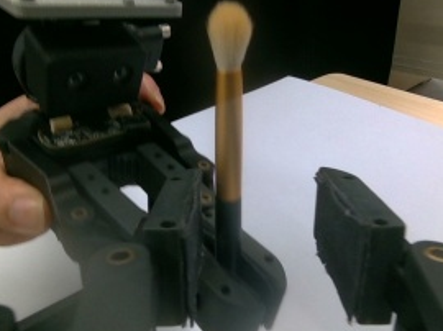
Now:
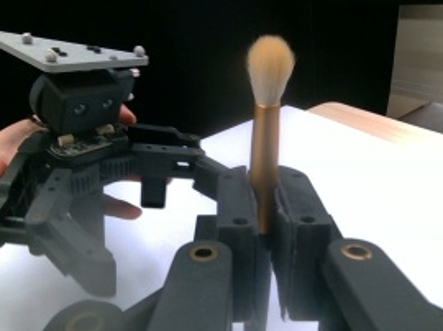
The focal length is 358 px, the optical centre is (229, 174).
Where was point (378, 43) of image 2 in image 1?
[380, 15]
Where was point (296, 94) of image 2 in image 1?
[296, 64]
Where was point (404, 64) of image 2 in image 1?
[405, 38]
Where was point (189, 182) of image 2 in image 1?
hidden
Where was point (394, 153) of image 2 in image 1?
[406, 123]
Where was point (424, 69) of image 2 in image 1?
[425, 43]
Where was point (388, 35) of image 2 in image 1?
[391, 6]
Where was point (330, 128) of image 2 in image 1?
[337, 98]
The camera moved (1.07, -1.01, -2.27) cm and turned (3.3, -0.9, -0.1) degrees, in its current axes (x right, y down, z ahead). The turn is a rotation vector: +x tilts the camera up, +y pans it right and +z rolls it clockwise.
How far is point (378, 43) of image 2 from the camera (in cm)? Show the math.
Same point in image 1: (380, 15)
Lens distortion: small
With the camera's turn undone = (380, 15) rotated by (-3.3, 0.9, 0.1) degrees = (383, 38)
Disparity in x = 383 - 378 = 5 px, too small to triangulate
Estimated depth ~ 127.2 cm
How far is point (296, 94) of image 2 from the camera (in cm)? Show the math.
Same point in image 1: (296, 64)
Lens distortion: small
With the camera's turn undone = (296, 64) rotated by (-3.3, 0.9, 0.1) degrees = (301, 86)
Disparity in y = 86 - 94 = -8 px, too small to triangulate
Estimated depth ~ 166.6 cm
